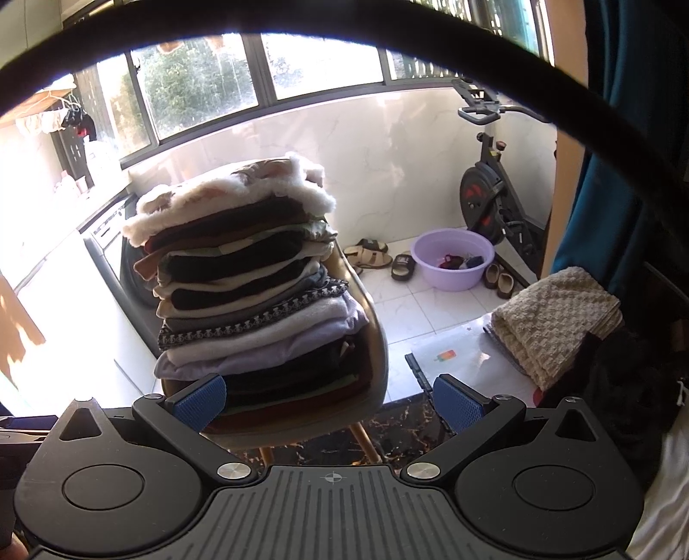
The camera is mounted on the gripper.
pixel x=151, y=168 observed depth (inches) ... 63.6
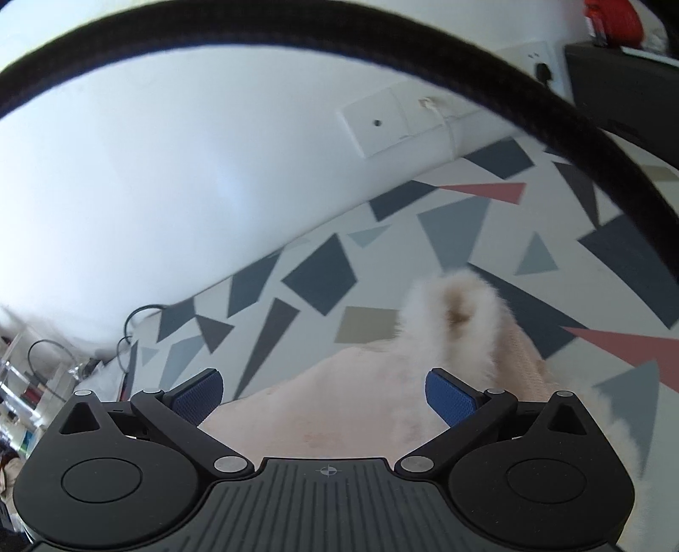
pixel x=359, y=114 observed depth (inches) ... 16.3
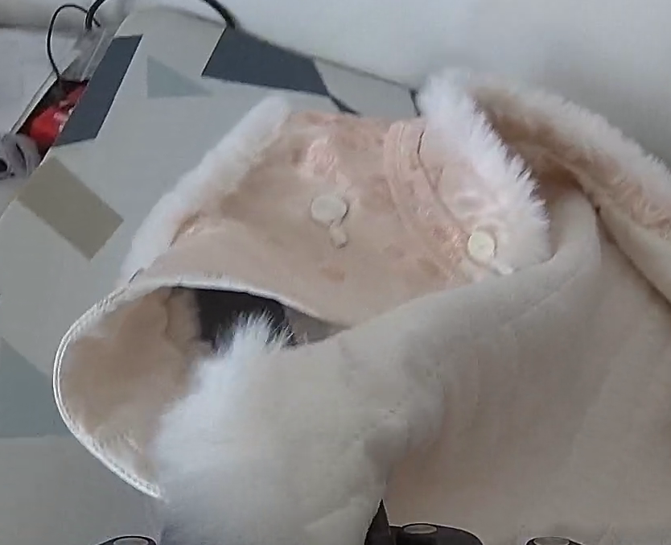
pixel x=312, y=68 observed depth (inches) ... 20.4
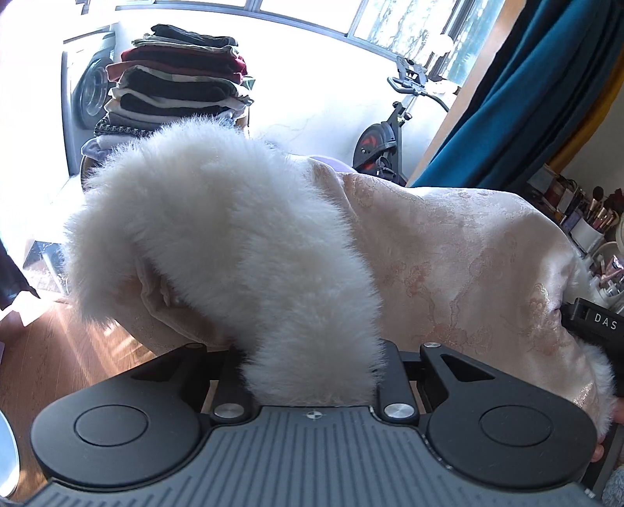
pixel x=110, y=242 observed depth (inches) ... 2.9
